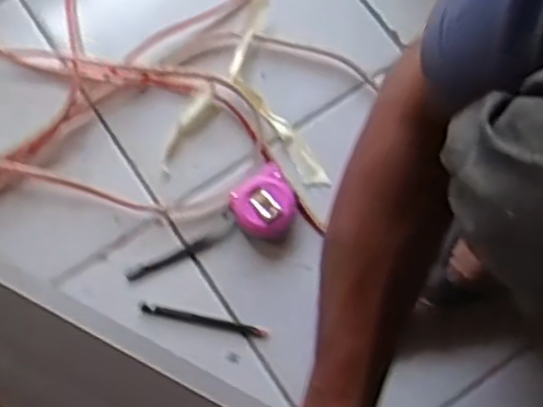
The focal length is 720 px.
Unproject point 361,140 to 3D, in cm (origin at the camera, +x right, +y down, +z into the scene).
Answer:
(5.3, -3.7, 42.6)

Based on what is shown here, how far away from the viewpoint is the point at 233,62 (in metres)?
0.718

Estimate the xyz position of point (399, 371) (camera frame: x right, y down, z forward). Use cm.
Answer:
(11.9, 15.7, 67.4)

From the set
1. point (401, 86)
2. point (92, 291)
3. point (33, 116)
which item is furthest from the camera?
point (33, 116)

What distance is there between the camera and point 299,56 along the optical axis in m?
0.741

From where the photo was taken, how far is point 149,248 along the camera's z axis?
691mm

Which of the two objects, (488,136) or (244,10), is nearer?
(488,136)

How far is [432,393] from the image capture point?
67.2 cm

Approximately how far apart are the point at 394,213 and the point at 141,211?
1.100 ft

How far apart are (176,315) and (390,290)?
0.942 ft

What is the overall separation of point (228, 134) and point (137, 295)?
182mm

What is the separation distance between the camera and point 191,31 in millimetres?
736

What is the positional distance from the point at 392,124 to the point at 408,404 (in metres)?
0.348

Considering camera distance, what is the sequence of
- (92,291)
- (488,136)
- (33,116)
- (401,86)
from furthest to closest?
(33,116) → (92,291) → (401,86) → (488,136)

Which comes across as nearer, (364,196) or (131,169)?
(364,196)

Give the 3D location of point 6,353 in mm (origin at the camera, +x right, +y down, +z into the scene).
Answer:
(-223, 127, 602)

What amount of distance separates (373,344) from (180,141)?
34.2 centimetres

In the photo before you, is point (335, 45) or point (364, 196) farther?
point (335, 45)

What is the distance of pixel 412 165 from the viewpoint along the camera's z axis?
16.36 inches

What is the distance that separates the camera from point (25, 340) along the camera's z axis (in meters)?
0.601

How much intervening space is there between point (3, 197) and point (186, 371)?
0.854ft

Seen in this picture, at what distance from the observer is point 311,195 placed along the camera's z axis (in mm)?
707

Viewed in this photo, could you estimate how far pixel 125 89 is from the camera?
730 mm
